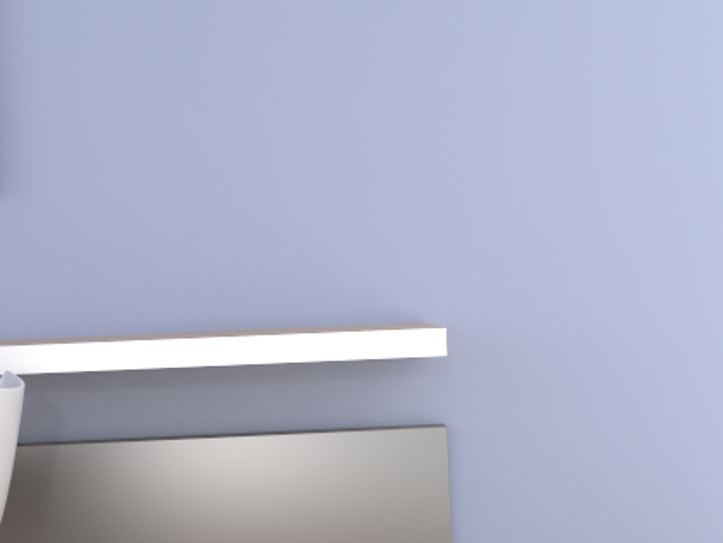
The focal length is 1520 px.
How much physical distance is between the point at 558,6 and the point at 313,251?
0.87 m

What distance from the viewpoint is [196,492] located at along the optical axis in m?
3.69

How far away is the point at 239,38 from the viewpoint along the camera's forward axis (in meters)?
3.79

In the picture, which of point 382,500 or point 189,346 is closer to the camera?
point 189,346

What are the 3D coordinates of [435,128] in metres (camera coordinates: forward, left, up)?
(3.81, -0.18, 0.36)

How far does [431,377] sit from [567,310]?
38cm

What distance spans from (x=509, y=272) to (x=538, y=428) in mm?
401

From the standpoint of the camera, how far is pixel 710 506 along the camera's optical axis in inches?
152

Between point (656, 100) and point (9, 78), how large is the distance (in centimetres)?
161

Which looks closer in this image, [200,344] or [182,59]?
[200,344]

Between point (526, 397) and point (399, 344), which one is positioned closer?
point (399, 344)

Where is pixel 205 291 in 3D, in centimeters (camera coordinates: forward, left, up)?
(378, 39, -5)

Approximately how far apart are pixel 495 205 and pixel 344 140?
1.35 feet

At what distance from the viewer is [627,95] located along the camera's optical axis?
3.84 meters

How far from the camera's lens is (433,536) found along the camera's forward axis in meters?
3.73

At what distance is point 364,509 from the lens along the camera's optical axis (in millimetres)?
3717

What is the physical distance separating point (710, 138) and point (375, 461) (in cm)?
118

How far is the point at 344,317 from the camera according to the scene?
3797 mm

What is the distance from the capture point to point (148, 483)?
3.69 meters

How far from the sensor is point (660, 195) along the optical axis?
151 inches

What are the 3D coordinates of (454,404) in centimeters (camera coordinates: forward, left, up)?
(381, -23, -33)
